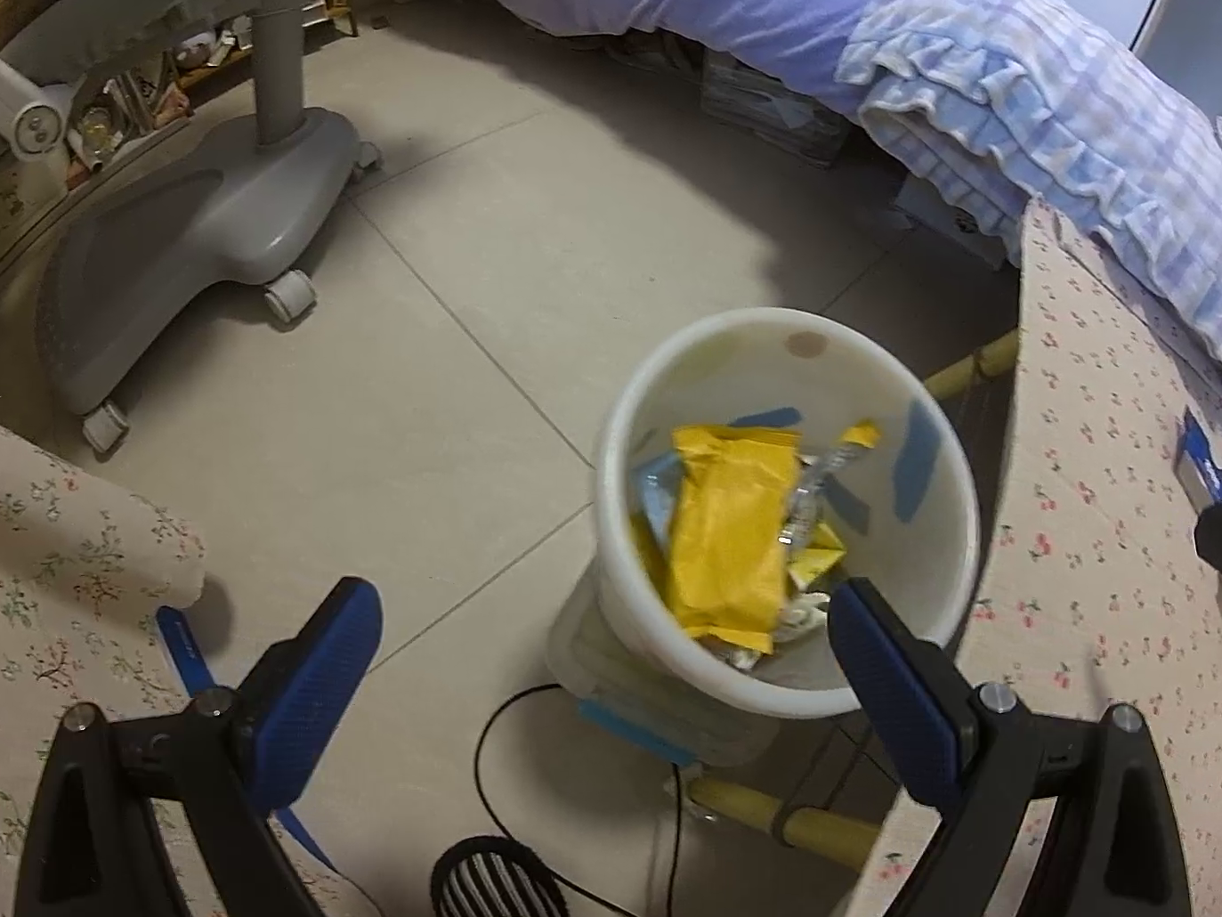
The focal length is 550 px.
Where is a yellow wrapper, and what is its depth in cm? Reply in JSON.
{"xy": [726, 593], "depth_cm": 24.9}
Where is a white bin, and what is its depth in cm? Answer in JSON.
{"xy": [904, 504], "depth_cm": 26.5}
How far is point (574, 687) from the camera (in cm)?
33.9
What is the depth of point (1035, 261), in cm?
30.7
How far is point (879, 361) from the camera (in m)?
0.251
